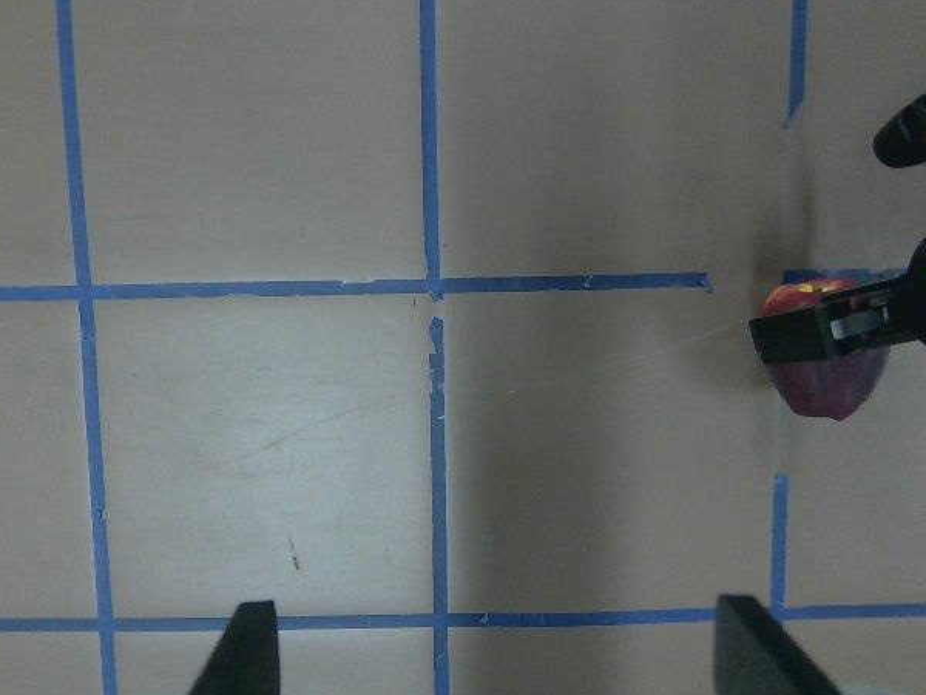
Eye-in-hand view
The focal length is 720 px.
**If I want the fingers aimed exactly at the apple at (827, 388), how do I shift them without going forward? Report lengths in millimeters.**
Right: 220 mm, then up: 8 mm.

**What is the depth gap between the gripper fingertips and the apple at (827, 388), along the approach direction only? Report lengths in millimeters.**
About 273 mm.

